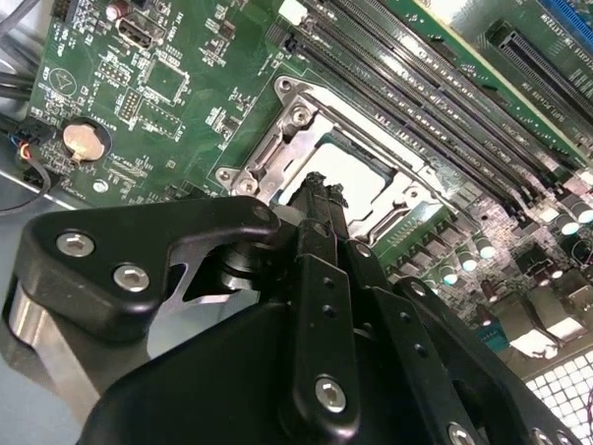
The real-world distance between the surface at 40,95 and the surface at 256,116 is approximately 103 millimetres.
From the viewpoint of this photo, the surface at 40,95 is 181 millimetres away.
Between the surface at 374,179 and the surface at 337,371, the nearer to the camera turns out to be the surface at 337,371.
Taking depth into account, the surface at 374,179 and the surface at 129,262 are 139 millimetres apart.
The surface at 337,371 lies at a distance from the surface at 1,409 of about 138 millimetres.
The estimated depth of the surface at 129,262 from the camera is 72 millimetres.
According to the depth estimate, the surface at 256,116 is 182 millimetres from the camera.
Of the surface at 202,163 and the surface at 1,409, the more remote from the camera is the surface at 202,163.
